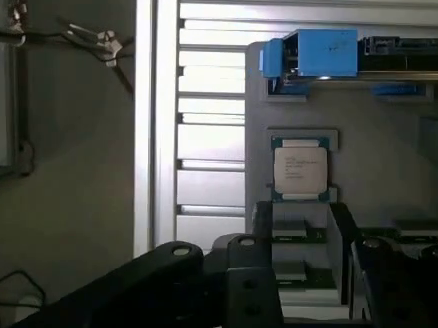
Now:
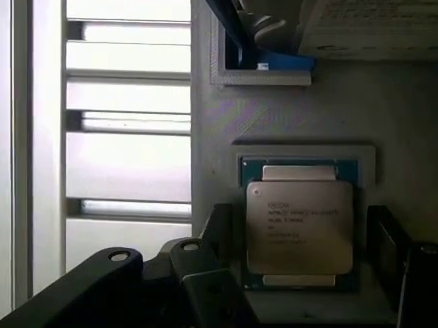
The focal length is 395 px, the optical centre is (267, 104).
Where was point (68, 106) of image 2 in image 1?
[179, 110]
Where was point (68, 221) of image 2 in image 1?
[178, 171]
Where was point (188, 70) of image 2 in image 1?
[243, 92]
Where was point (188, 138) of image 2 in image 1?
[243, 127]
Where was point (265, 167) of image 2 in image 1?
[283, 140]
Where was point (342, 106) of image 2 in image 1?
[322, 110]
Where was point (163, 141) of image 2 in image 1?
[230, 128]
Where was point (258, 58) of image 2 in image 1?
[281, 88]
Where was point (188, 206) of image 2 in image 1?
[242, 162]
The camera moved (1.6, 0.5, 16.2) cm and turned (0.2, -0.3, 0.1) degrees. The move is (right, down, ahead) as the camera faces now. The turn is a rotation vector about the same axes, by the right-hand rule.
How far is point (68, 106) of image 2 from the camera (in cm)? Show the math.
Match in image 1: (179, 110)
Lens distortion: small
Without the rotation = (179, 110) rotated by (-0.2, 0.3, -0.1) degrees = (181, 112)
Shift in x = 181 − 68 = 113 px
Pixels from centre = 181 − 267 = -86 px
Depth = (focal length × move right − pixels from centre × move ahead) ÷ shift = (395 × 1.6 − (-86) × 16.2) ÷ 113 = (632 − (-1393.2)) ÷ 113 = 2025.2 ÷ 113 = 17.9 cm
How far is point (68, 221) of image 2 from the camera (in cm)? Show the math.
Match in image 1: (178, 171)
Lens distortion: small
Without the rotation = (178, 171) rotated by (-0.2, 0.3, -0.1) degrees = (180, 172)
Shift in x = 180 − 68 = 112 px
Pixels from centre = 180 − 267 = -87 px
Depth = (focal length × move right − pixels from centre × move ahead) ÷ shift = (395 × 1.6 − (-87) × 16.2) ÷ 112 = (632 − (-1409.4)) ÷ 112 = 2041.4 ÷ 112 = 18.2 cm
